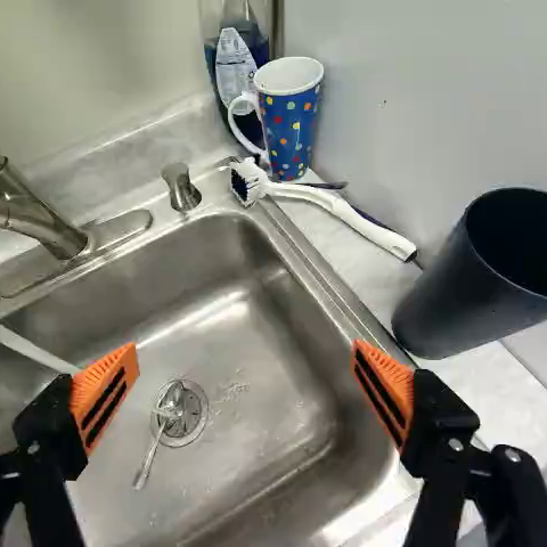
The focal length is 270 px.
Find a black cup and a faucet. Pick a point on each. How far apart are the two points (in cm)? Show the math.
Black cup: at (513, 267), depth ≈ 21.9 cm
Faucet: at (184, 194), depth ≈ 43.4 cm
Gap in the image plane ≈ 34.1 cm
Depth gap = 43.4 - 21.9 = 21.5 cm
Distance = √(gap in the image plane² + depth gap²) = √(34.1² + 21.5²) = 40.3 cm
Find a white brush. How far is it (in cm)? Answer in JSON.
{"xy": [252, 185], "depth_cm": 40.0}
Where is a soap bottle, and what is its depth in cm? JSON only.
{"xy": [235, 37], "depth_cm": 33.8}
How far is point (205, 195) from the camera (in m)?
0.46
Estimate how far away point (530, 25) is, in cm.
16.3
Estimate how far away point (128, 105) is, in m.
0.42
